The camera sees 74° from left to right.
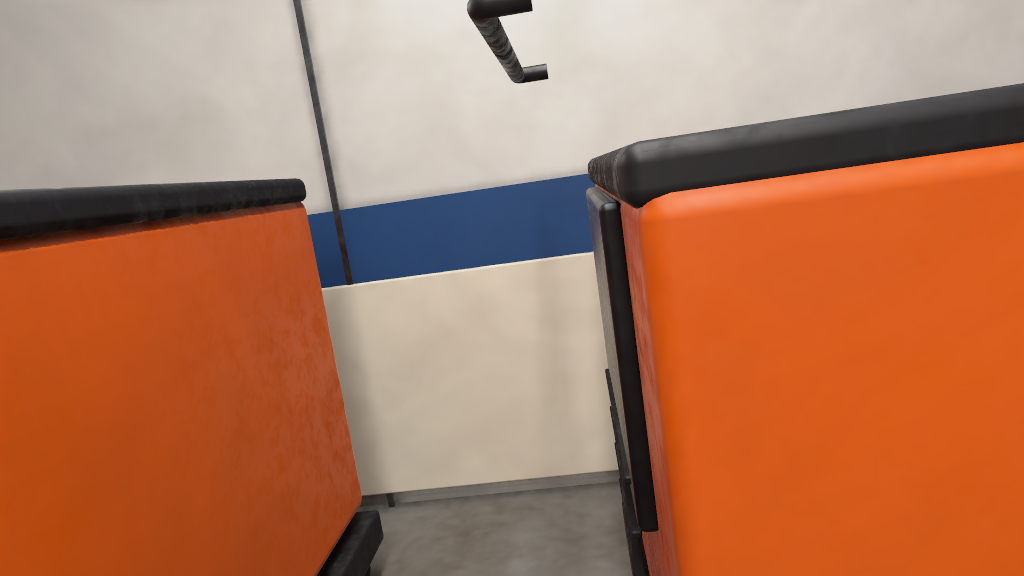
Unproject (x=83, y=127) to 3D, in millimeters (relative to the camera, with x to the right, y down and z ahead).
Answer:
(-1392, -522, 2201)

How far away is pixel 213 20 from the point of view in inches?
82.96

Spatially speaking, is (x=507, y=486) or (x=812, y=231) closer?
(x=812, y=231)

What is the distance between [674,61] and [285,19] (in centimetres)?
119.4

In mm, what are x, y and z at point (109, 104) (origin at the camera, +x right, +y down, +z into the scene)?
(-1296, -591, 2181)

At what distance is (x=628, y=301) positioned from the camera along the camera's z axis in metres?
0.80

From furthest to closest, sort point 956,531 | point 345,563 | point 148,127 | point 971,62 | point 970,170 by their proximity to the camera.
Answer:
point 148,127, point 971,62, point 345,563, point 956,531, point 970,170

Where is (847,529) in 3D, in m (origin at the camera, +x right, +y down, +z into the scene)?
(0.300, 0.216, 0.606)

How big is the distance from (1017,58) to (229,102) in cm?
235.3

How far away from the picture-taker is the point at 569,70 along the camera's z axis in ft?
6.71

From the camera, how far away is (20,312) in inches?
32.05

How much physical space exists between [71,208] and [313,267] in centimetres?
82.2

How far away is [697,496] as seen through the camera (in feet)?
2.01

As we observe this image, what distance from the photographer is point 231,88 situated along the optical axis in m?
2.14

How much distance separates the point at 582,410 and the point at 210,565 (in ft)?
4.26

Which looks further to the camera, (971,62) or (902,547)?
(971,62)

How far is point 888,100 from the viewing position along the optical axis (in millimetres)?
1987

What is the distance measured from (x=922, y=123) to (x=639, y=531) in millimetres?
613

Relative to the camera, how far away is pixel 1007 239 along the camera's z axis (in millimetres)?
552

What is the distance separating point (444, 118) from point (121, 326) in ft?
4.29

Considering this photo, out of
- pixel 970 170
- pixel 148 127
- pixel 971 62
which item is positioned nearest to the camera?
pixel 970 170

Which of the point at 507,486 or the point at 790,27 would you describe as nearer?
the point at 790,27

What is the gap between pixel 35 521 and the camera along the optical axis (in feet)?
2.61
